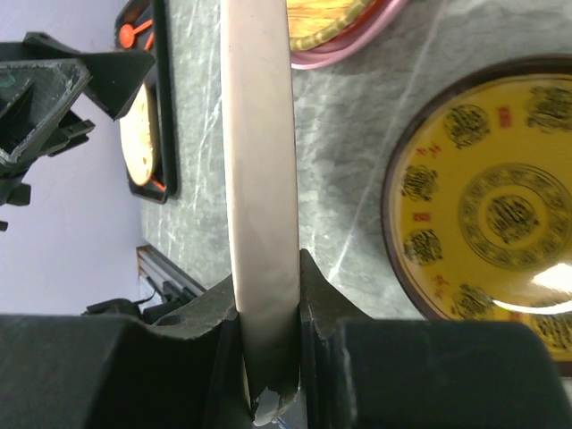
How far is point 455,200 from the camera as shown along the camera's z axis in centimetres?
20.2

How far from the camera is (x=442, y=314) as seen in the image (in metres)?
0.211

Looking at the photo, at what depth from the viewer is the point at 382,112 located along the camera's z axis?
0.245 m

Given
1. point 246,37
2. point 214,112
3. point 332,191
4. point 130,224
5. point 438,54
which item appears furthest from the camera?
point 130,224

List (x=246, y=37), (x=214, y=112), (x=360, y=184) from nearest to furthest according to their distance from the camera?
(x=246, y=37) < (x=360, y=184) < (x=214, y=112)

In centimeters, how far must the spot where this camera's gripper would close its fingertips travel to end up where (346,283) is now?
15.9

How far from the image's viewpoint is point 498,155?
0.181 meters

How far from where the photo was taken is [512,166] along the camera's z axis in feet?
0.578

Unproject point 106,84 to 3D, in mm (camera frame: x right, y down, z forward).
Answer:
(-170, -117, 318)

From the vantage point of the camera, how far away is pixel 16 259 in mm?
683

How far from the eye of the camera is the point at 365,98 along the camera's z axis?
0.256 m

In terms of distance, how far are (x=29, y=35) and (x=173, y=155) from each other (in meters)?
0.267

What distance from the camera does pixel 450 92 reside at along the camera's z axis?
7.36 inches

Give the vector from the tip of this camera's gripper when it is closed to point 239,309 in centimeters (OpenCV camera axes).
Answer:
(-0.7, 0.5, -6.5)

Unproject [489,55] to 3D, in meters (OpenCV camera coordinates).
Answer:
(0.106, -0.085, 0.187)

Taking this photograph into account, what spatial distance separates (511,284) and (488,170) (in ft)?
0.201

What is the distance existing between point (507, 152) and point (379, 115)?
94 millimetres

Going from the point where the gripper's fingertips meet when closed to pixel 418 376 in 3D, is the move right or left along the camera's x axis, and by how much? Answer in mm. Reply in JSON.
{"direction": "right", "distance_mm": 16}

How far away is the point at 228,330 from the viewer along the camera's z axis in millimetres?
67

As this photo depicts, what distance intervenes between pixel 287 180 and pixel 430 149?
15.4cm

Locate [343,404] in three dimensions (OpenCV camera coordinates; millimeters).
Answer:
(4, 17, 31)

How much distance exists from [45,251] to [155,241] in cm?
22.4

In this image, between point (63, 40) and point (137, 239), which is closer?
point (63, 40)

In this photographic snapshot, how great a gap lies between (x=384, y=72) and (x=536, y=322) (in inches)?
6.88

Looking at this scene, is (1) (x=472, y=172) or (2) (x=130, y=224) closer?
(1) (x=472, y=172)

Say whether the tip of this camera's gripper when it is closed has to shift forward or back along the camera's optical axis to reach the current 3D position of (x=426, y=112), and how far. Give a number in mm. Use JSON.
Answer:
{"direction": "forward", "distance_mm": 51}

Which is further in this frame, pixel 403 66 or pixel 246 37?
pixel 403 66
